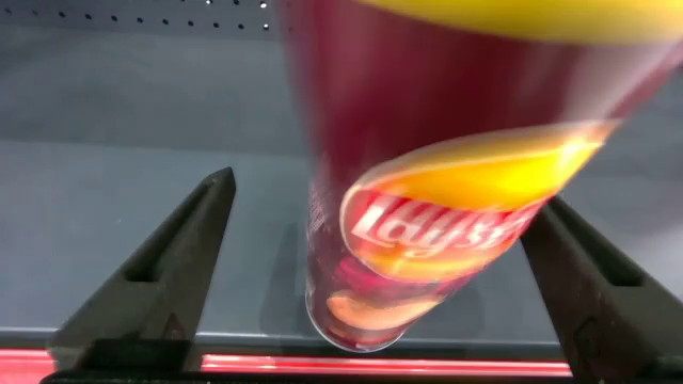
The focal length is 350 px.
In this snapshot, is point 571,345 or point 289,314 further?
point 289,314

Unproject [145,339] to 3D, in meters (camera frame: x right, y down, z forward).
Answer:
(-0.036, 0.027, 0.064)

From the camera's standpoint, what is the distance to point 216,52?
1.117 ft

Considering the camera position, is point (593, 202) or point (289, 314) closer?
point (289, 314)

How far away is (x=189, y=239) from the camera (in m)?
0.089

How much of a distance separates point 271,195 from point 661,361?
213 mm

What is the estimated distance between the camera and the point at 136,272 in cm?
7.8

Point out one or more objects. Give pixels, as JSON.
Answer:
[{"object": "yellow lid", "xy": [534, 16]}]

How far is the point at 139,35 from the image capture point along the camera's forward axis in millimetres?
346

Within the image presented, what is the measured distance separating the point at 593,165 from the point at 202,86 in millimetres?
340

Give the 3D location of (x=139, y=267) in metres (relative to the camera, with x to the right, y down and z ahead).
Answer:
(-0.046, 0.017, 0.079)

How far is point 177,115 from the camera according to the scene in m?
0.285

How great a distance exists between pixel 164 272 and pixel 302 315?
5.18 inches

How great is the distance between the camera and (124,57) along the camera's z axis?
0.325 m

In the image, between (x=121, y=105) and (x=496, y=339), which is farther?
(x=121, y=105)

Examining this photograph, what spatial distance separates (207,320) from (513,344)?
17.0 cm

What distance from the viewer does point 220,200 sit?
0.109 meters

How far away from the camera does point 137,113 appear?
0.283 metres
